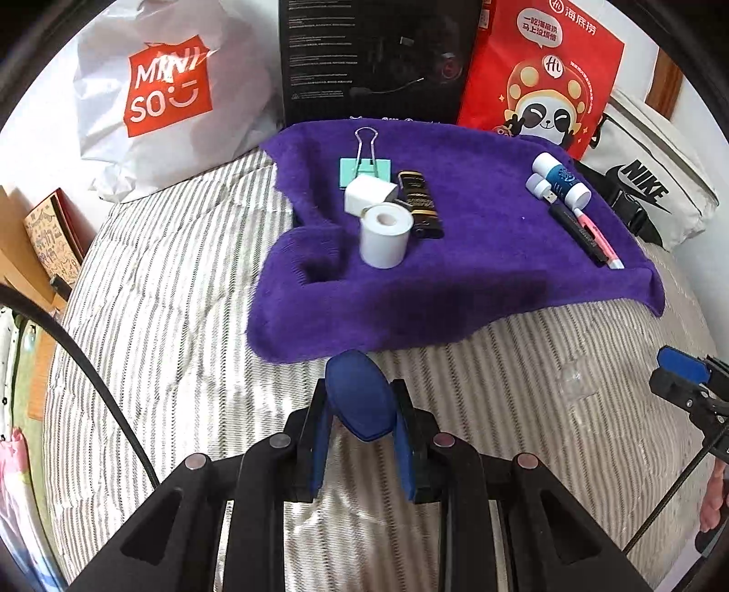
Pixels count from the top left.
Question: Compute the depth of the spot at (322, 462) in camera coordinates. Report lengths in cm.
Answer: 7.9 centimeters

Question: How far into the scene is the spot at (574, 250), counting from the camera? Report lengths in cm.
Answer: 20.0 centimeters

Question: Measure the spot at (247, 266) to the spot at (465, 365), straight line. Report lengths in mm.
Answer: 151 millimeters

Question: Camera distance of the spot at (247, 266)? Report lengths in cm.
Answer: 17.6 centimeters

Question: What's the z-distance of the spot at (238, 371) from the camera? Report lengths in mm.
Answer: 140 millimeters

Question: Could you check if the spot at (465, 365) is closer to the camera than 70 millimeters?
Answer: no

